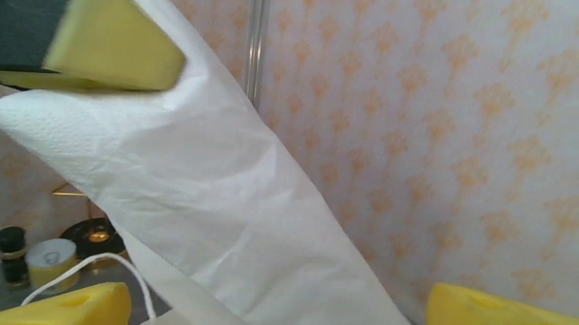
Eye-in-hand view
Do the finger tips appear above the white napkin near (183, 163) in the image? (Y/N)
N

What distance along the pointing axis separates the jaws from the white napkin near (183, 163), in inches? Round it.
about 2 in

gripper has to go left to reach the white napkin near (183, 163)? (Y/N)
Y

